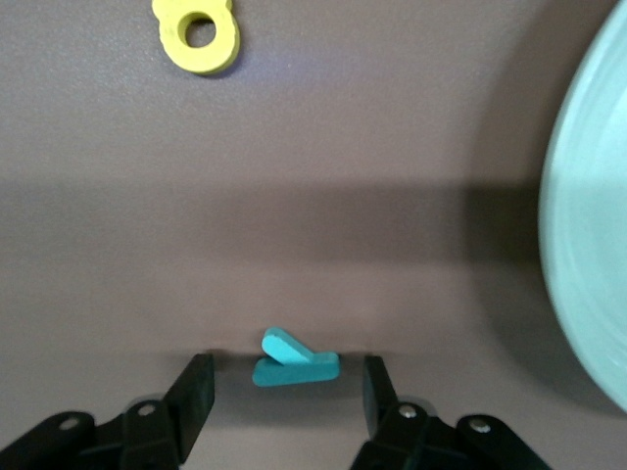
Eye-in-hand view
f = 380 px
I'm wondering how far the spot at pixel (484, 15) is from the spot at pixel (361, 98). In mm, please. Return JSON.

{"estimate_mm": 48}

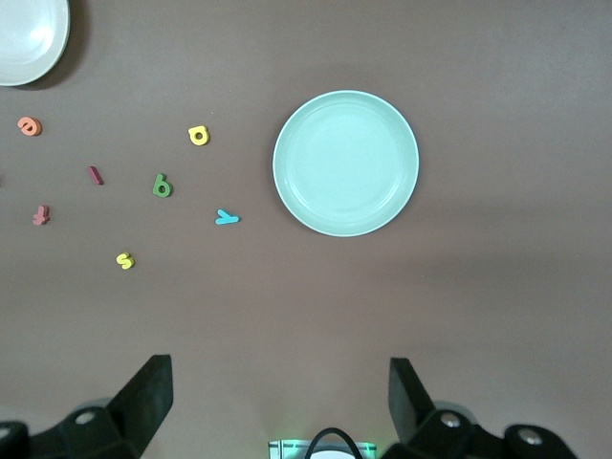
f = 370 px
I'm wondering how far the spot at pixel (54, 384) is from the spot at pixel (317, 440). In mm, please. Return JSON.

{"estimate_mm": 488}

